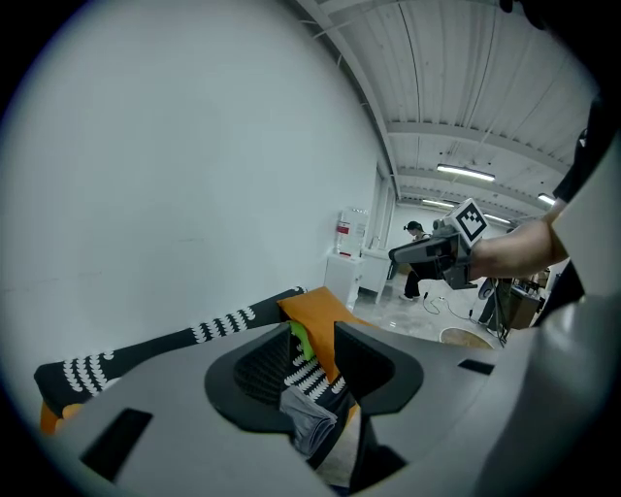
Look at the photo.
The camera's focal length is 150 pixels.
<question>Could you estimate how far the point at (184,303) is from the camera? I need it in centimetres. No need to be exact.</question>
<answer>The point at (184,303) sits about 47 centimetres away.</answer>
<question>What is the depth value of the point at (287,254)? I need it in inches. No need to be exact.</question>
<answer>Estimated at 37 inches.</answer>
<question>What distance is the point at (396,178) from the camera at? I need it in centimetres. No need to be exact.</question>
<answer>Depth: 342 centimetres.</answer>
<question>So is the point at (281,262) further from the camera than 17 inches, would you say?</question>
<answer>Yes.</answer>
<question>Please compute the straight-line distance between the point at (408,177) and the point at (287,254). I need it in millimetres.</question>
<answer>roughly 4281 millimetres</answer>
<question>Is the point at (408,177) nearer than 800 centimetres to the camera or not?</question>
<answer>Yes.</answer>
